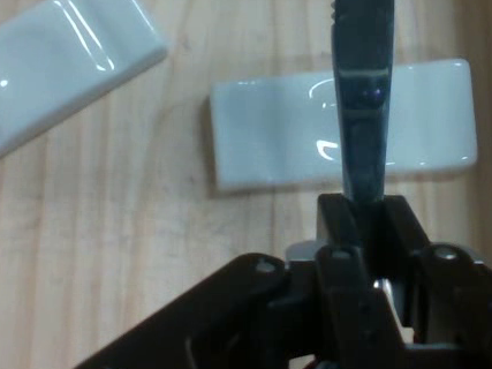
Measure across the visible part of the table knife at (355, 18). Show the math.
Actual span ~ 1.4 cm
Endpoints: (333, 18), (394, 20)
Apparent span = sqrt((394 - 333)**2 + (20 - 18)**2) = 61 px
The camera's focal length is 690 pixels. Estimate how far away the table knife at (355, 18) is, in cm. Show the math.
Depth = focal length * actual span / apparent span = 690 * 1.4 / 61 = 15.8 cm
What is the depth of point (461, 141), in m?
0.287
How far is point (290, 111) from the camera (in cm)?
28.6
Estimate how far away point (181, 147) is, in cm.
30.6
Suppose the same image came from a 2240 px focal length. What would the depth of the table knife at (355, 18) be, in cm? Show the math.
Depth = focal length * actual span / apparent span = 2240 * 1.4 / 61 = 51.4 cm
